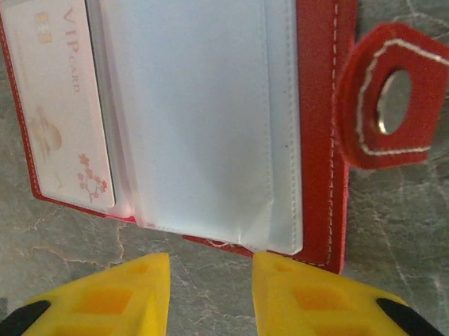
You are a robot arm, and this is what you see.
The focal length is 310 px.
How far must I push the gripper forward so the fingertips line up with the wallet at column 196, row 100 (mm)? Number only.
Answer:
25
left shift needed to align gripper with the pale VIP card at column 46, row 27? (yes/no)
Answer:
yes
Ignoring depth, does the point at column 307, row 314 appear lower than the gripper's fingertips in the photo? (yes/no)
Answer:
yes
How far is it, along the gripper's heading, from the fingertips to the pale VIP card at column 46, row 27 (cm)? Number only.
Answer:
6.3
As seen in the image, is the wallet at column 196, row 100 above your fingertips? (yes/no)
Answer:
yes
